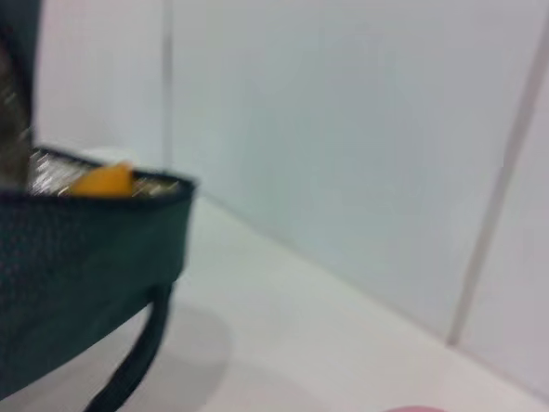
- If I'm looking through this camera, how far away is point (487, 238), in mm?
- 390 millimetres
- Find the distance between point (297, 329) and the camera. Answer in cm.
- 41.4 centimetres
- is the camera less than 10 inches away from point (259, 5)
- no
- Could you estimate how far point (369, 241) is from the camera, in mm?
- 466 millimetres
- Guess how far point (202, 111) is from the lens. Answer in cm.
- 57.8 centimetres
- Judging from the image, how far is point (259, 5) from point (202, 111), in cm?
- 13.6 centimetres
